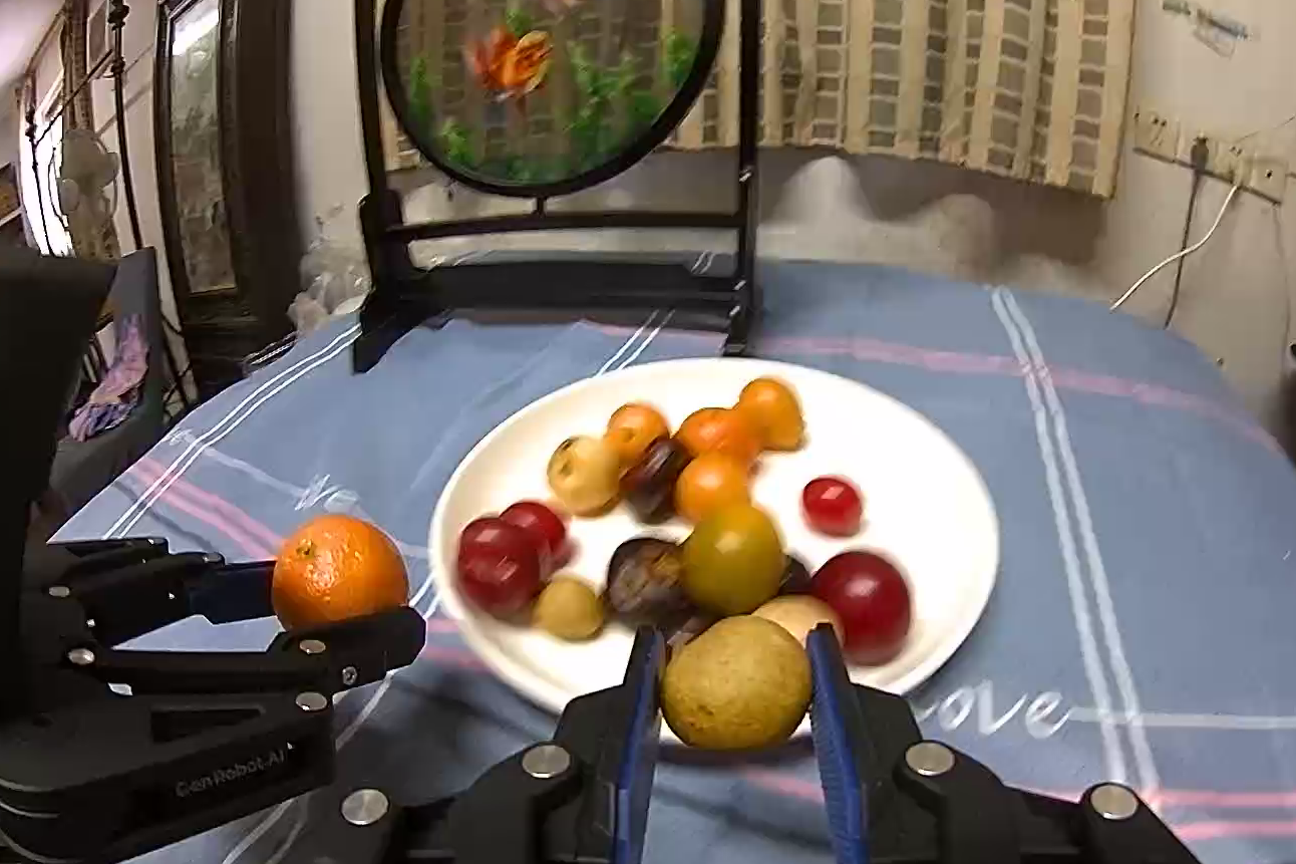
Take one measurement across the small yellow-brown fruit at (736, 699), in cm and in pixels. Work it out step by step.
Actual span ~ 2.5 cm
Edges: (732, 617), (739, 751)
Apparent span = sqrt((739 - 732)**2 + (751 - 617)**2) = 134 px
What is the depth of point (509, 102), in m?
0.39
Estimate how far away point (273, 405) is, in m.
0.40
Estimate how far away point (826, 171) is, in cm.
96.0
